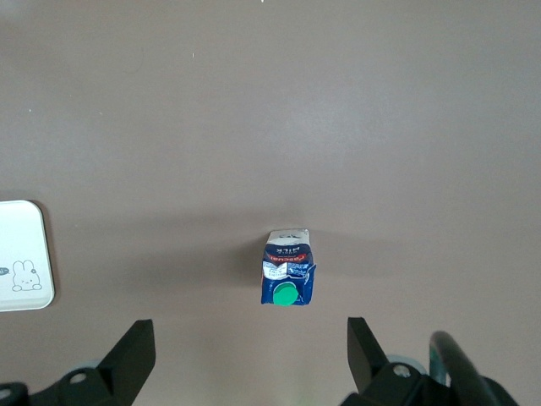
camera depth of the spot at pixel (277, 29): 23 in
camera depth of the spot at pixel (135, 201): 24 in
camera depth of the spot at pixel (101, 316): 26 in
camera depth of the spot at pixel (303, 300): 18 in
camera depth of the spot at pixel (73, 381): 4 in
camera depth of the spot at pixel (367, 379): 5 in
